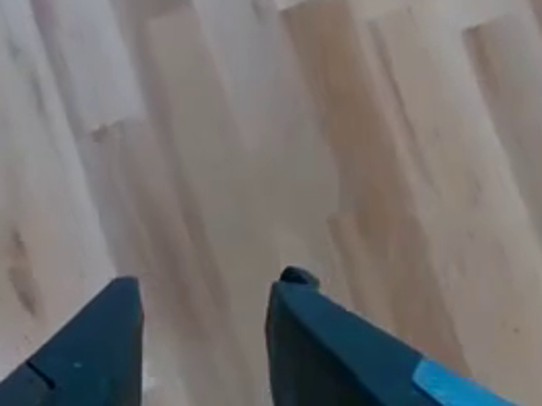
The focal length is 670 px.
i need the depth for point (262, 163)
37.9 cm
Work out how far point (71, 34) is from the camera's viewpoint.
36.5 cm
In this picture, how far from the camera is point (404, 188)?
39.2 cm
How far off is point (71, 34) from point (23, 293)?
14.9 cm
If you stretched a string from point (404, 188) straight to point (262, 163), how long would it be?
8.0 cm
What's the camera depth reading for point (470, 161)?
39.9 cm
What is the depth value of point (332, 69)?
38.9 cm
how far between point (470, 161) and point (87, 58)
22.2 cm
